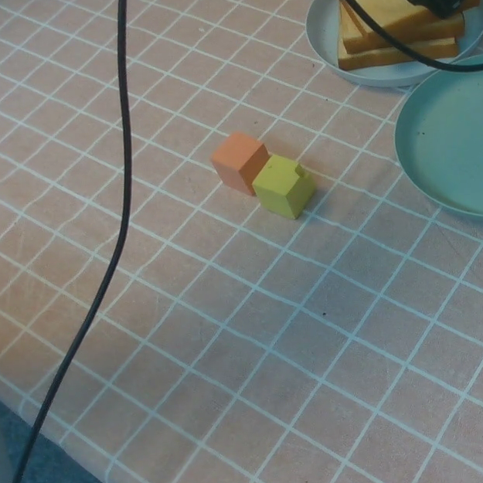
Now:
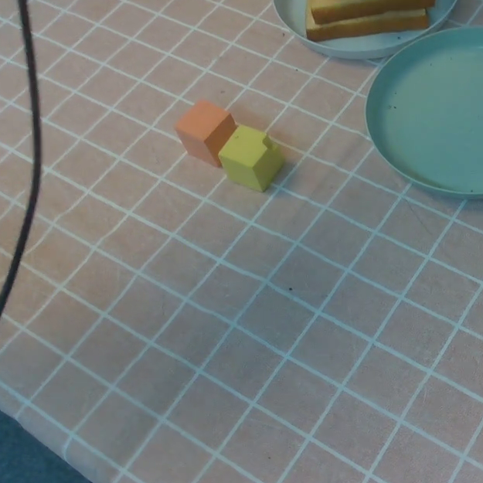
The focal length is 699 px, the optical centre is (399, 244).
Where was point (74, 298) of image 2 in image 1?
[115, 326]
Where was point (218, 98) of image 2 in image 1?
[251, 129]
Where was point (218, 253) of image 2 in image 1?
[253, 279]
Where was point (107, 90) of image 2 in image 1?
[144, 123]
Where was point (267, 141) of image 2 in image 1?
[299, 169]
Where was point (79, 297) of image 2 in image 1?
[120, 324]
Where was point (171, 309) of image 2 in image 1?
[208, 335]
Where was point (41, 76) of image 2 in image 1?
[80, 111]
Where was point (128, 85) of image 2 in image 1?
[165, 118]
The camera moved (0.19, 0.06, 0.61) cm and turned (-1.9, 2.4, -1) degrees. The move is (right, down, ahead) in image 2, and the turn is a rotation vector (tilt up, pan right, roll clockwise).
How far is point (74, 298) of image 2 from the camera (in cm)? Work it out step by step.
In image 1: (115, 326)
Lens distortion: small
Corrected for the turn = (115, 326) rotated by (1.9, -2.4, 1) degrees = (80, 299)
Parallax in x = 80 - 74 = 6 px, too small to triangulate
Estimated depth: about 55.5 cm
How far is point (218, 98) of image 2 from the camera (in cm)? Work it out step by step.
In image 1: (251, 129)
Lens distortion: small
Corrected for the turn = (251, 129) rotated by (1.9, -2.4, 1) degrees = (221, 101)
Parallax in x = 221 - 218 = 3 px, too small to triangulate
Estimated depth: about 66.5 cm
